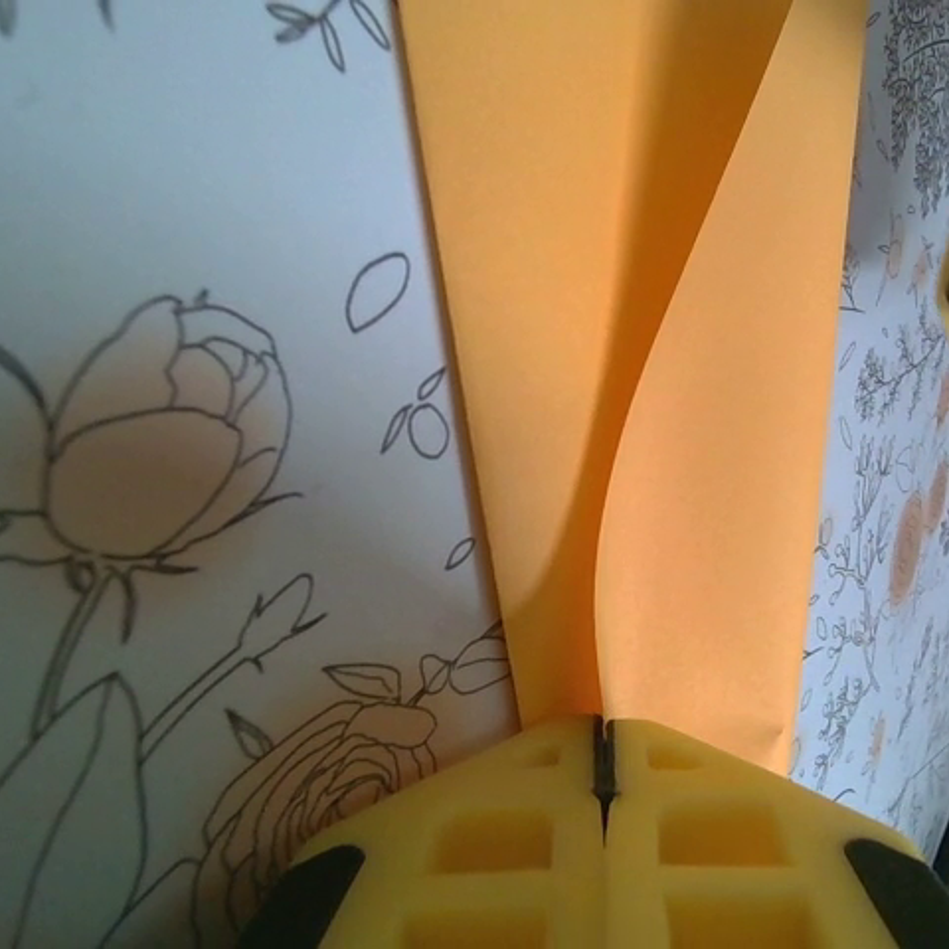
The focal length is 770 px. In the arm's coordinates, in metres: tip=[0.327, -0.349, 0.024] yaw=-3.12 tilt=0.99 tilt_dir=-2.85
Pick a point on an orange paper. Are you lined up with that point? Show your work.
Orange paper: at (635, 159)
Going straight down, the gripper lands at: (555, 739)
Offset right in the picture: about 0.011 m
Offset up in the picture: about 0.070 m
Picture right, in the arm's axes = (cos(yaw), sin(yaw)) = (cos(-3.12), sin(-3.12)) = (-1.000, -0.022)
Picture up, in the arm's axes = (-sin(yaw), cos(yaw)) = (0.022, -1.000)
Move = offset right * picture right + offset up * picture up = 0.011 * (-1.000, -0.022) + 0.070 * (0.022, -1.000) = (-0.009, -0.070) m
Target = tip + move = (0.327, -0.349) + (-0.009, -0.070) = (0.318, -0.419) m
Distance to move = sqrt((-0.009)^2 + (-0.070)^2) = 0.071 m
Lined up (within 0.02 m)? 0.071 >= 0.02, so no
